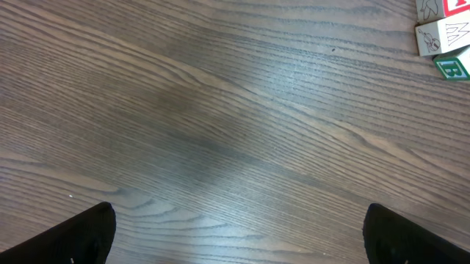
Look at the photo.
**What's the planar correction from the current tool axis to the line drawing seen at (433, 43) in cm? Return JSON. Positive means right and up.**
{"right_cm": 19.0, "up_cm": 4.9}

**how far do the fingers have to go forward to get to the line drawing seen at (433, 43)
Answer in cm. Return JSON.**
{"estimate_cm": 17.1}

